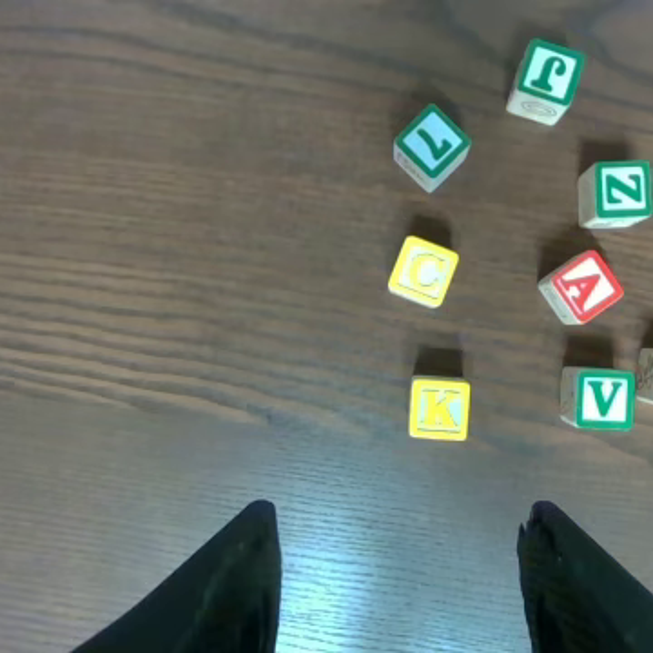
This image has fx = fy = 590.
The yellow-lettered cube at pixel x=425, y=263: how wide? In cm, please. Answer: about 2.8 cm
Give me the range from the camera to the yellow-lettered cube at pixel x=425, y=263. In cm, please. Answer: about 30.7 cm
